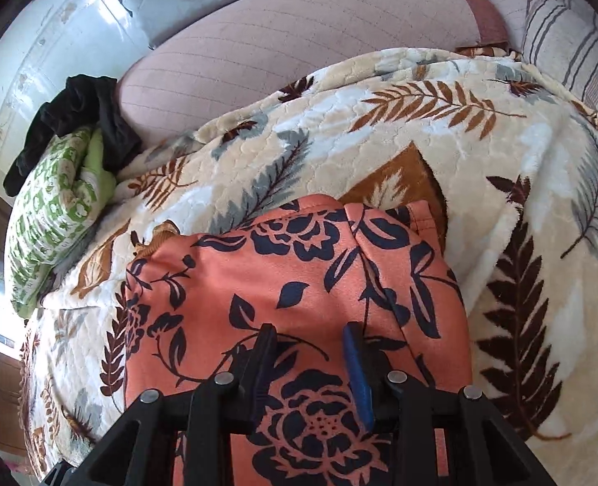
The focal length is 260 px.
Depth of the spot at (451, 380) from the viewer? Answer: 3.1in
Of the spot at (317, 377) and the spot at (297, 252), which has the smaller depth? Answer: the spot at (317, 377)
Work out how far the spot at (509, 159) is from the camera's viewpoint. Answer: 6.4in
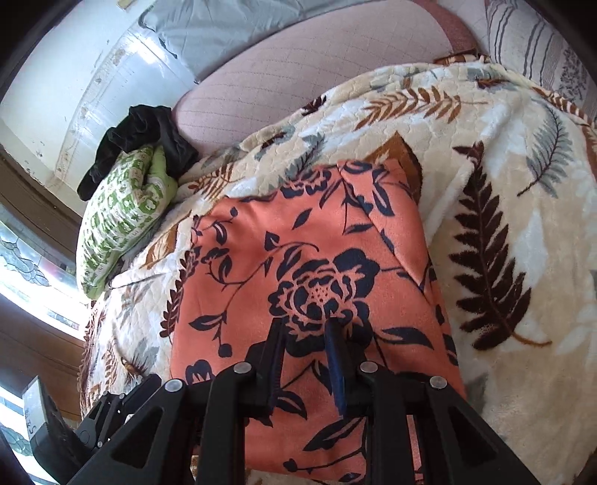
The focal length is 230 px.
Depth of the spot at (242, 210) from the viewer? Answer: 9.0in
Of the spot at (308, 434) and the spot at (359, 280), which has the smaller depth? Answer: the spot at (308, 434)
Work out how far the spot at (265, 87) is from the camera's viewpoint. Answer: 13.5in
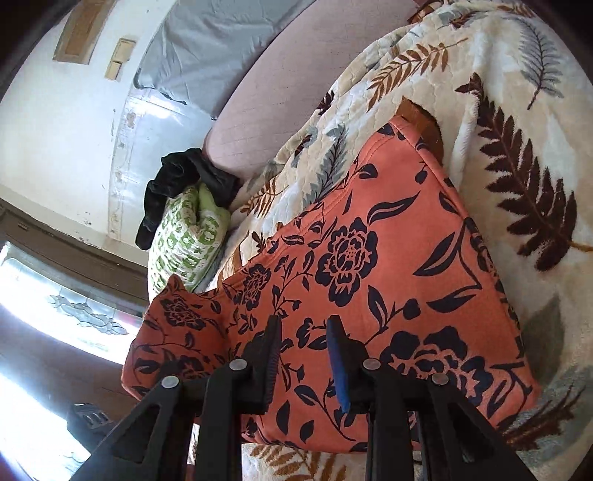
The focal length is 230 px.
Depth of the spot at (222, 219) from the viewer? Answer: 21.1in
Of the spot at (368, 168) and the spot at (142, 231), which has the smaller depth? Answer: the spot at (368, 168)
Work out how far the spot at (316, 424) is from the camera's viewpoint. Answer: 5.5in
